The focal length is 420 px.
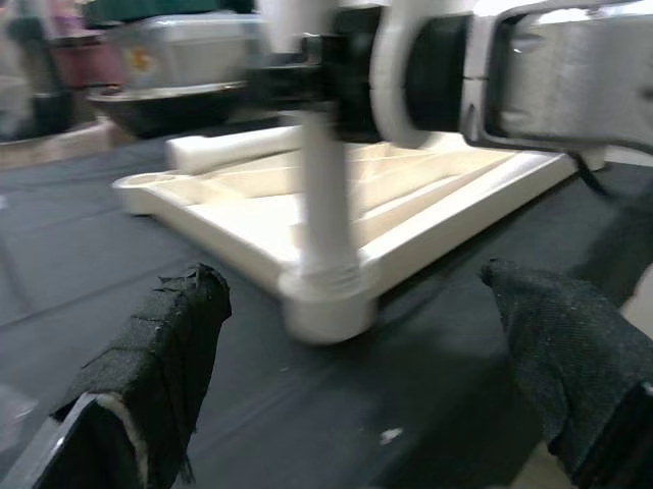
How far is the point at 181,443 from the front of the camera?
7.4cm

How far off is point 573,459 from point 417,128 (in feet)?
0.45

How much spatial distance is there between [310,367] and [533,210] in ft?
0.92

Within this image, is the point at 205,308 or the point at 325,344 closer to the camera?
the point at 205,308

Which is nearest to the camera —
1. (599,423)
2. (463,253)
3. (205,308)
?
(599,423)

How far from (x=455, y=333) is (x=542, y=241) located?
0.15m

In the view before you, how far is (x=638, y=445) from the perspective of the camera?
6.0 cm

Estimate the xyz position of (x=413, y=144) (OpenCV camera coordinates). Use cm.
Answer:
(3.8, -4.4, 17.8)

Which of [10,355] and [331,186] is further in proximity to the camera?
[10,355]

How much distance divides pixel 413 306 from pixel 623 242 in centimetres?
21.9

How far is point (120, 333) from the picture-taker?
6.9 cm

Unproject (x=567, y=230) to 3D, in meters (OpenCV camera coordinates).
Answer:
(0.213, -0.013, 0.356)

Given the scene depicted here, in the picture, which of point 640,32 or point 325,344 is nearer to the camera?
point 640,32

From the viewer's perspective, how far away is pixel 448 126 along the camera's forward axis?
166 millimetres

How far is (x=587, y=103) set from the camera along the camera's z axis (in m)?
0.14

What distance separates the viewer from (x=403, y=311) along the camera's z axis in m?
0.27

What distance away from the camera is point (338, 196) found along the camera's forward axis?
0.626 ft

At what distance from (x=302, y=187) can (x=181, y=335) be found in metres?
0.12

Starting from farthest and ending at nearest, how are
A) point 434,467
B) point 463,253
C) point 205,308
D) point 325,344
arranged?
1. point 463,253
2. point 325,344
3. point 434,467
4. point 205,308

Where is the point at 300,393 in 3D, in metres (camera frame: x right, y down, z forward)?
(-0.014, 0.079, 0.216)

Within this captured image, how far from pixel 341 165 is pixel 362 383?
0.378 feet

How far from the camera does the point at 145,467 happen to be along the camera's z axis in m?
0.06

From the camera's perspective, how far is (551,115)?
14.4 centimetres
